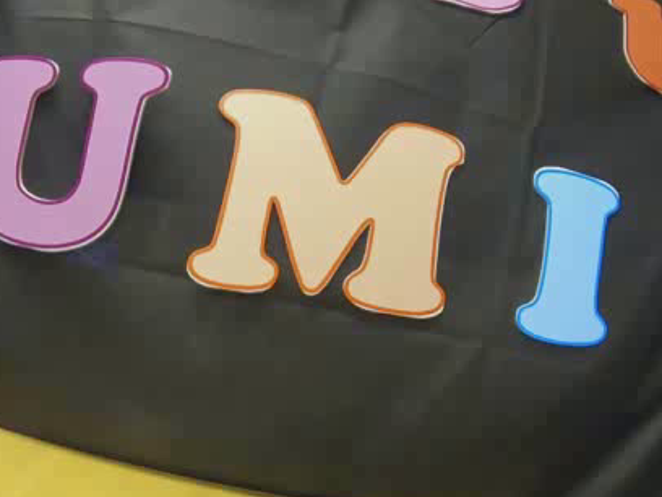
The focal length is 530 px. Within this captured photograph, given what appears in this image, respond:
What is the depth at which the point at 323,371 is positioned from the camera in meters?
0.67

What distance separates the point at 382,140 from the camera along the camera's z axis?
69.0 cm

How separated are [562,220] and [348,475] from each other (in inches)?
20.48

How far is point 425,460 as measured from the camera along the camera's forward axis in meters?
0.67

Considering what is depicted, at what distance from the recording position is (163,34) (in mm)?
658

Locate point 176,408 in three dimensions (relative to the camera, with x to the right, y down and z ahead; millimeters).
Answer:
(-209, 242, 646)

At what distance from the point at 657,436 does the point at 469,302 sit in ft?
1.35

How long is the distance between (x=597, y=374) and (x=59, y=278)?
31.66 inches

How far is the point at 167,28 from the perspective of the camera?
65.9 centimetres

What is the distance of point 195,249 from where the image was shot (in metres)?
0.66

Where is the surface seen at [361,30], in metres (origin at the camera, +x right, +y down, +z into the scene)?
(0.051, -0.362, 0.696)

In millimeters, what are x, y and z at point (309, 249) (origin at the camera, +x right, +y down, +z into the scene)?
(-28, 1, 671)

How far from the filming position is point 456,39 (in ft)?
2.34

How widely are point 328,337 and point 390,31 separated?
505 mm

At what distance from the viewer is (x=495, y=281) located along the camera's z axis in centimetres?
70.2

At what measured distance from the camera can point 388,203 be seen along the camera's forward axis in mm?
688

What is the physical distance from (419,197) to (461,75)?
226 mm

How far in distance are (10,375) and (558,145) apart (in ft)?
2.97
